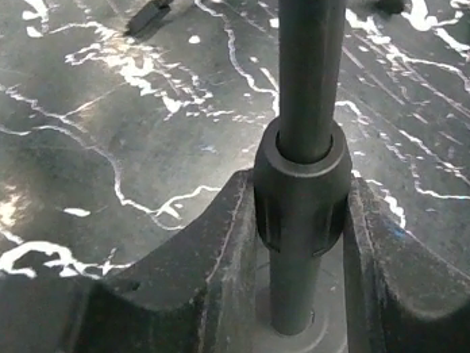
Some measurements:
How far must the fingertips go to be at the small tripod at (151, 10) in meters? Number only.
0.142
